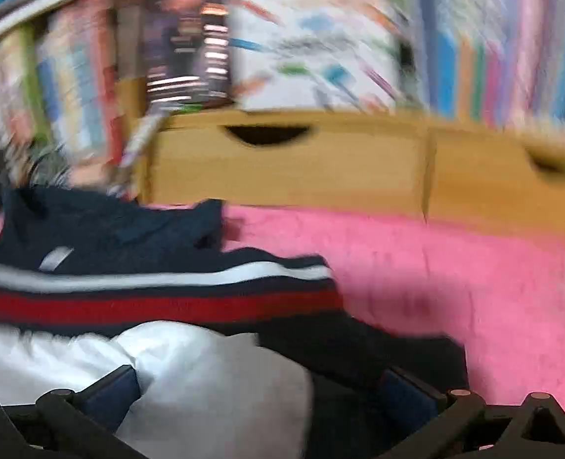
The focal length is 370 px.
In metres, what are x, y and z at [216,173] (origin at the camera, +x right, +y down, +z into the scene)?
(-0.050, -0.044, 0.281)

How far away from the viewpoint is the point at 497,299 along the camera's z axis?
0.19 metres

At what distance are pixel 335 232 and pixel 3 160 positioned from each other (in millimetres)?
382

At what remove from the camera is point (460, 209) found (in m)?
0.26

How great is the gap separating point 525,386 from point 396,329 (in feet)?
0.24

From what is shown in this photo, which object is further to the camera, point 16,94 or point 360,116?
point 16,94

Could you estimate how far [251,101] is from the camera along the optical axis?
0.26 metres

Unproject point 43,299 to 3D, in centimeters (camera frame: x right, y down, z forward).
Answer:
(-13.0, 3.4, 16.9)

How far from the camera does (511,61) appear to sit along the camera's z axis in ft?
0.75

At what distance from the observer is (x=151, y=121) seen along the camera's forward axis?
27.4cm

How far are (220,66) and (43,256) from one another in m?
0.20

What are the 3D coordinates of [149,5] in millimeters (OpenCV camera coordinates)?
(-111, -202, 268)

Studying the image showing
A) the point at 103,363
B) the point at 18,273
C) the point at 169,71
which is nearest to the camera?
the point at 103,363

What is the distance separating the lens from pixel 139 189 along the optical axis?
0.941 feet

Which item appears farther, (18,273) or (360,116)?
(360,116)

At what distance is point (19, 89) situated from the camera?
0.31 meters

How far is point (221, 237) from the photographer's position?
9.60 inches

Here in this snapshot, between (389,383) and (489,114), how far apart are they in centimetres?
23.4

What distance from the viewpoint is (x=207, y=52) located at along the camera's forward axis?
0.28 metres

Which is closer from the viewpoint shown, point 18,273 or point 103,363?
point 103,363

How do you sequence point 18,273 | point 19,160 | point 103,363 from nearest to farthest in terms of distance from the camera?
point 103,363, point 18,273, point 19,160

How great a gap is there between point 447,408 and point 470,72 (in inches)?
9.82

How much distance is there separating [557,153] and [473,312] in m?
0.16
